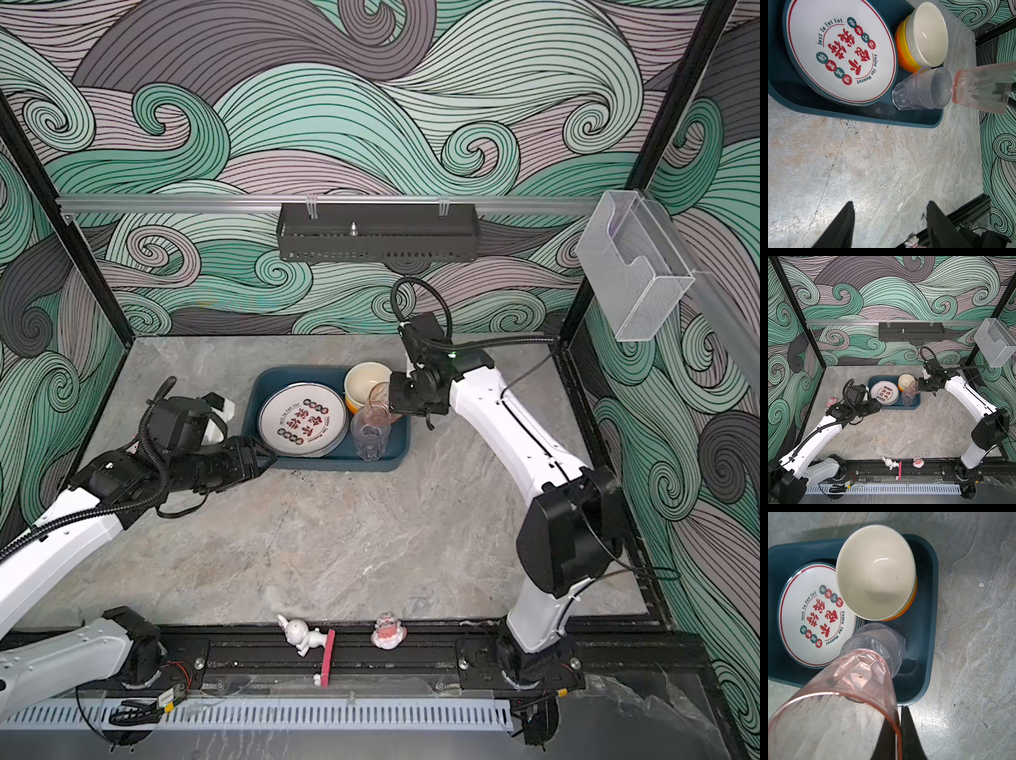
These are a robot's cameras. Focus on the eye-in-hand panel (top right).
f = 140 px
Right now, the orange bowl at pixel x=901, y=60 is 29.2 centimetres from the gripper tips.
